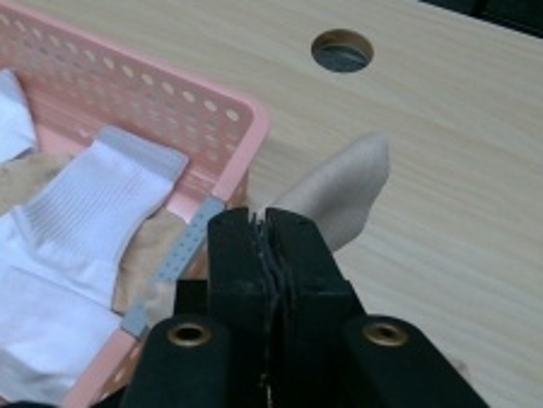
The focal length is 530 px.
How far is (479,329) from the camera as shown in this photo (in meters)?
0.32

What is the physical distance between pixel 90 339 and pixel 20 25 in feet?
0.71

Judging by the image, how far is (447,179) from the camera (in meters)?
0.38

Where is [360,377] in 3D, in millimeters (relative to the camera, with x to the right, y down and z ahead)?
(11, 22, 66)

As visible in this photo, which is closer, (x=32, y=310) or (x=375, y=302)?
(x=32, y=310)

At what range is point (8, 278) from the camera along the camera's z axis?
0.29 m

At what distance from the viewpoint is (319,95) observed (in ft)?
1.34

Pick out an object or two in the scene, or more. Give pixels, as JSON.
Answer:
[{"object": "beige sock", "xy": [334, 196]}]

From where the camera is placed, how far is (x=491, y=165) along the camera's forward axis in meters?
0.38

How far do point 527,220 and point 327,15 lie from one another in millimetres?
227

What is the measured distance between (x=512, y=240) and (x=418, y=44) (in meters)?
0.18

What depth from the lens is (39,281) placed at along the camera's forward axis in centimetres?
29.8

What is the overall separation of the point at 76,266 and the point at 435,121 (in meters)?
0.27

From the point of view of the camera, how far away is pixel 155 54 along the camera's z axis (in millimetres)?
425

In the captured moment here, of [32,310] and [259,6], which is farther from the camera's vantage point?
[259,6]

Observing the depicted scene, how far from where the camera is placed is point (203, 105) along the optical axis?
1.027 ft

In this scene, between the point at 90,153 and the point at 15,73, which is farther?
the point at 15,73

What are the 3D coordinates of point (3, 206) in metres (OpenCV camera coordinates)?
(-0.172, 0.001, 0.319)
